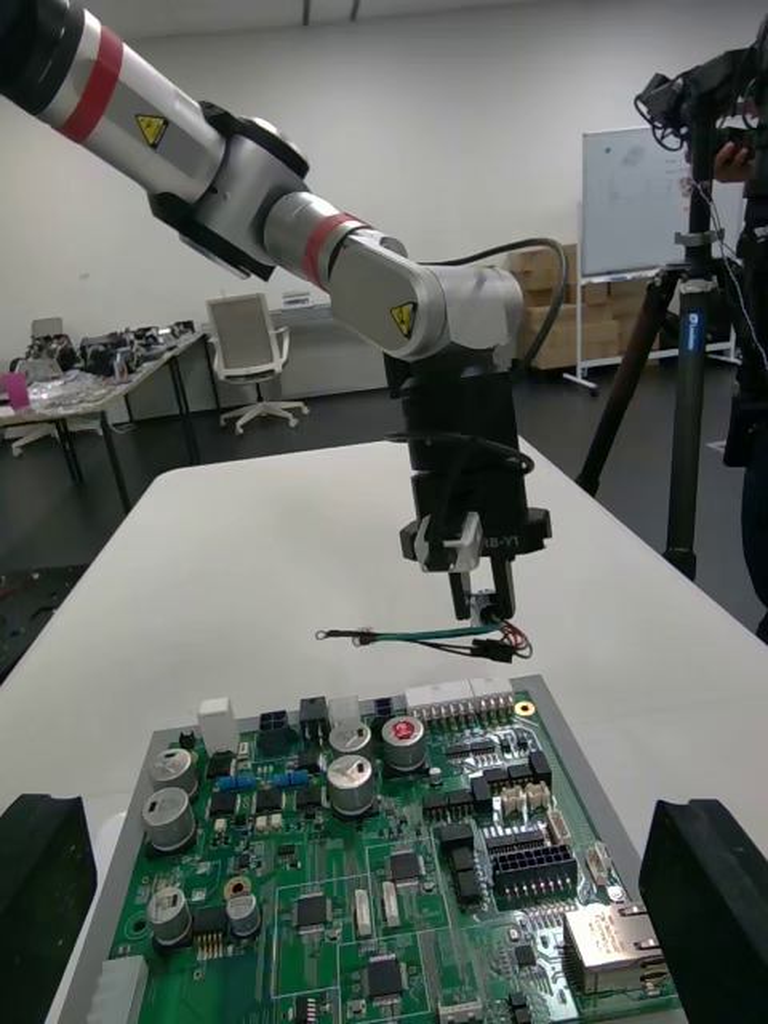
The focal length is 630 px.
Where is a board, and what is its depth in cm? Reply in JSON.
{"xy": [503, 951], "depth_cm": 19.4}
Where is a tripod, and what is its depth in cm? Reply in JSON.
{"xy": [696, 279], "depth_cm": 98.1}
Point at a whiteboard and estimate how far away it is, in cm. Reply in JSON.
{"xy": [632, 200], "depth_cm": 410.4}
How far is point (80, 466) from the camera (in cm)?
398.7
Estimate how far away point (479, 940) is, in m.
0.20
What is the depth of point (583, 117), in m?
4.53
